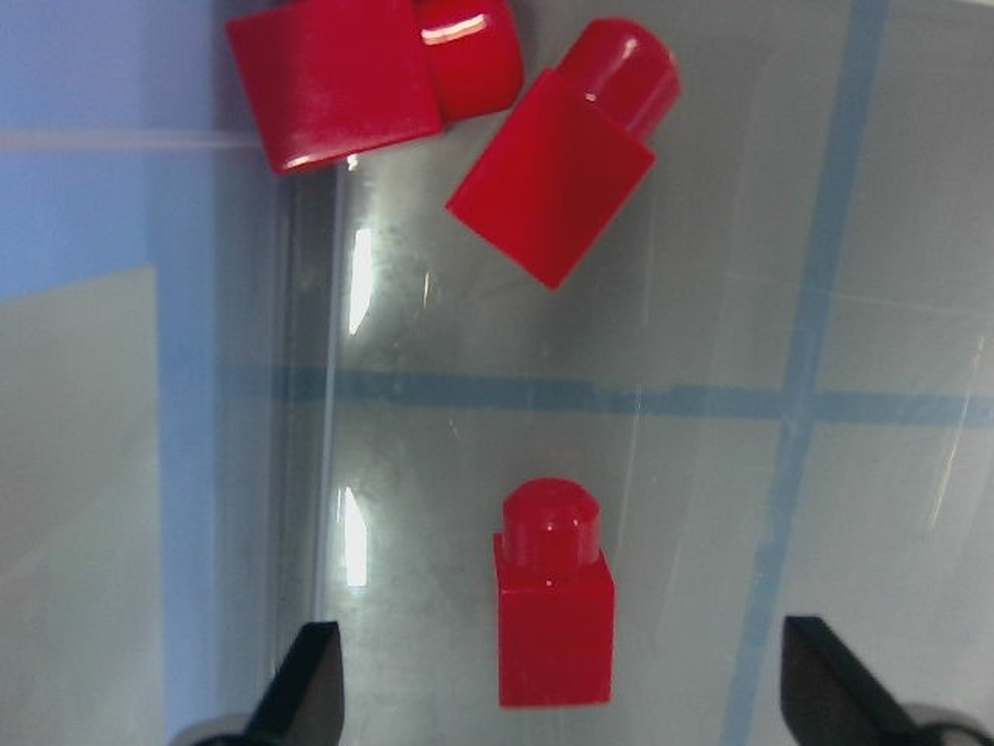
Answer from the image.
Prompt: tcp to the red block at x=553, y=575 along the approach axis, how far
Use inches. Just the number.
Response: 1.2

